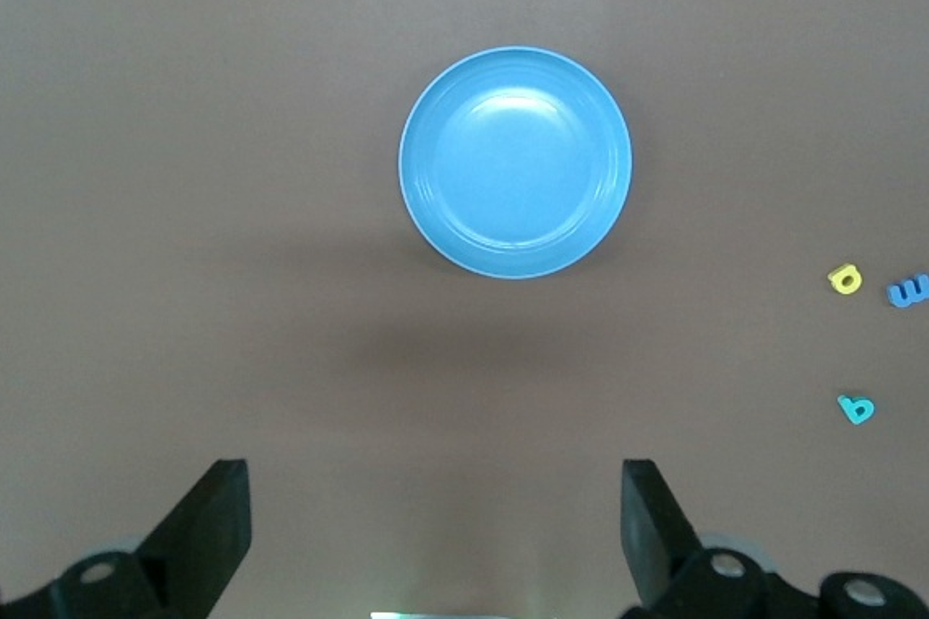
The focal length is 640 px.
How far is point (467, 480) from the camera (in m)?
0.620
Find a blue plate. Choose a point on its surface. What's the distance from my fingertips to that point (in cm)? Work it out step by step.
Where the fingertips would meet: pixel (437, 473), depth ≈ 16.4 cm
Blue plate: pixel (516, 162), depth ≈ 55.3 cm
Forward = object depth - fingertip depth = 55.3 - 16.4 = 38.9 cm
Right of the fingertips ≈ 4.5 cm
Down from the fingertips ≈ -12.5 cm
Total distance = √(forward² + right² + down²) = √(38.9² + 4.5² + (-12.5)²) = 41.1 cm
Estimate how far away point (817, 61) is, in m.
0.546
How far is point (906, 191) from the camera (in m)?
0.571
